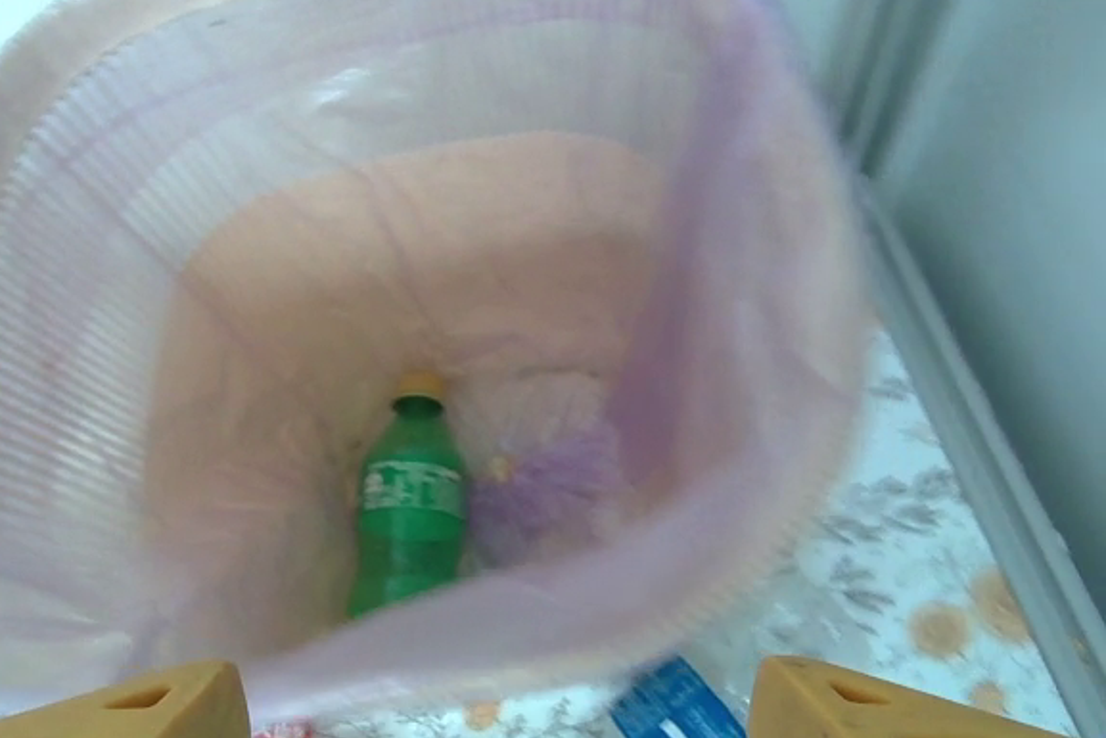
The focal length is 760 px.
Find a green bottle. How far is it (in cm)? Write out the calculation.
Pixel: (407, 514)
Edge pixels: (359, 492), (466, 502)
Size in the image = √((466 − 359)² + (502 − 492)²) = 107 px
Physical size ≈ 6.0 cm
Distance from the camera = focal length × physical size ÷ size in the image = 760 × 6.0 ÷ 107 = 42.6 cm
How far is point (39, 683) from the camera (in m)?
0.187
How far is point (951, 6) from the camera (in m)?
0.427
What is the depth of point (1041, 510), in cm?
43.8
